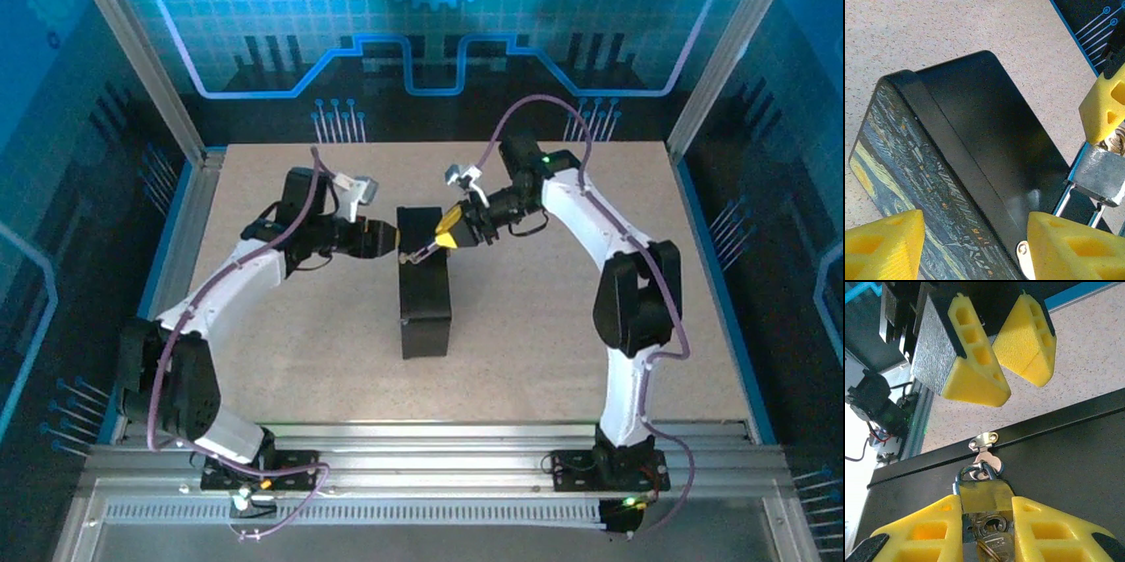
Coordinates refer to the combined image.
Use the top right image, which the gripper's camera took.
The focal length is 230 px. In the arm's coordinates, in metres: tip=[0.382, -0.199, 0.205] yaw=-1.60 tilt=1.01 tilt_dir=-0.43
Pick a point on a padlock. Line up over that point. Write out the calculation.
Padlock: pixel (1103, 176)
Going straight down, the gripper lands at: (883, 233)
Error right in the picture ≈ 0.071 m
Error up in the picture ≈ 0.025 m
Picture right, in the arm's axes = (cos(yaw), sin(yaw)) = (cos(-1.60), sin(-1.60)) = (-0.029, -1.000)
Picture up, in the arm's axes = (-sin(yaw), cos(yaw)) = (1.000, -0.029)
Move = error right × picture right + error up × picture up = 0.071 × (-0.029, -1.000) + 0.025 × (1.000, -0.029) = (0.023, -0.072) m
Target = tip + move = (0.382, -0.199) + (0.023, -0.072) = (0.405, -0.271) m
Length of the move = √(0.023² + (-0.072)²) = 0.076 m
Lined up before moving (within 0.02 m)? 0.076 ≥ 0.02, so no
